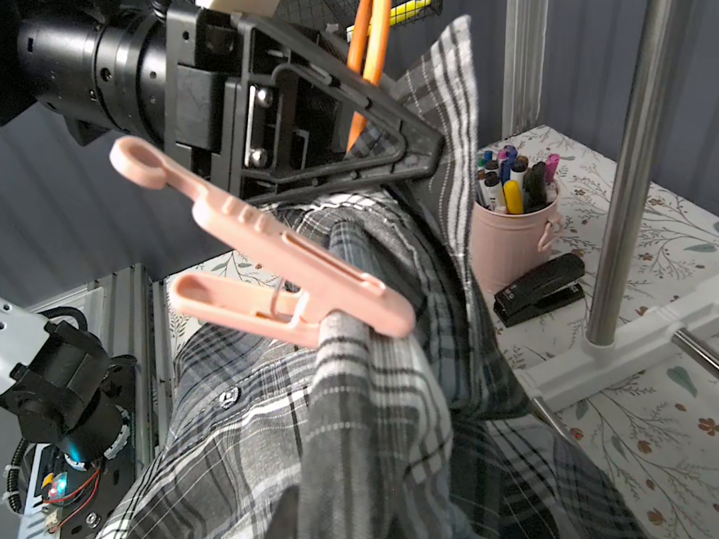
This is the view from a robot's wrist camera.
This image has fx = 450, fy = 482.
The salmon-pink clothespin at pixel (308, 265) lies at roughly 0.103 meters from the camera.
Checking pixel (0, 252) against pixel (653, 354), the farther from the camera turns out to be pixel (0, 252).
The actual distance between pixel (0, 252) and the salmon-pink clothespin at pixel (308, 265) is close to 0.767 meters.
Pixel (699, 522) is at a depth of 0.361 meters.
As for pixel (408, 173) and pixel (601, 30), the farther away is pixel (601, 30).
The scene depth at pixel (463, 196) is 0.146 meters.
